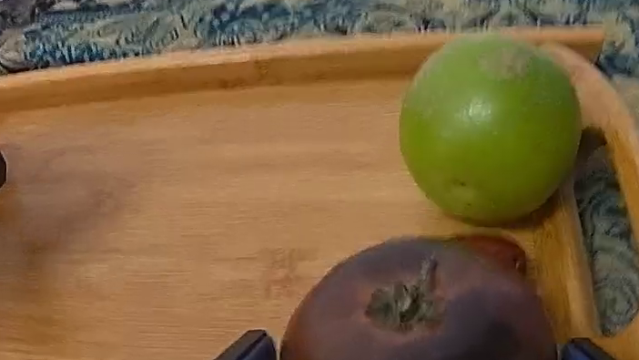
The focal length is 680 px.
Q: Give your best guess for how wide the green fruit near (491,111) is.
A: 5.6 cm
Q: The dark purple fruit near (420,350) or the shallow bamboo tray: which one is nearer the camera?
A: The dark purple fruit
Q: Please estimate how far the dark purple fruit near (420,350) lies from the shallow bamboo tray near (178,198).
A: 15.6 cm
Q: Work out how far the green fruit near (491,111) is from the camera's viewpoint.
A: 19.7 cm
